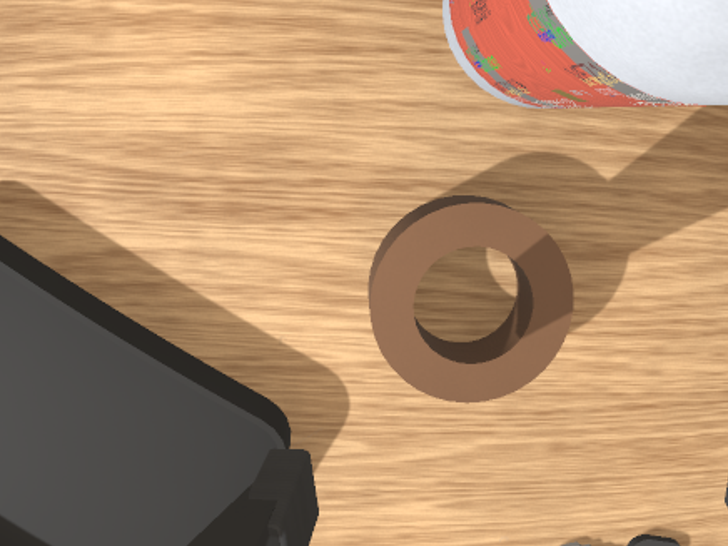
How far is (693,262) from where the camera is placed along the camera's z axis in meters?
0.204

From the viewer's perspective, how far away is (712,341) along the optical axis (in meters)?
0.209

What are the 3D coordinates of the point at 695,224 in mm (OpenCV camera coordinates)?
(101, -15, 201)

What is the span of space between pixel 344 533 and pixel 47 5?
0.184m

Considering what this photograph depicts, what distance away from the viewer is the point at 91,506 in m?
0.214

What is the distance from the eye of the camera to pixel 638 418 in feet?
0.703

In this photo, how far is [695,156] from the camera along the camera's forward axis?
7.74 inches

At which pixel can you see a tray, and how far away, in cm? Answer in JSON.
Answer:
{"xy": [49, 426], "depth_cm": 20.7}

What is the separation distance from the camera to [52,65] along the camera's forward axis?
18.8cm

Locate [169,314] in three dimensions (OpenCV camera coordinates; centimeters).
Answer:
(-5.7, 1.2, 20.4)

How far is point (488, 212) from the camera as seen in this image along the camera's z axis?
0.591ft

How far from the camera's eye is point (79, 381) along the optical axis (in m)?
0.205
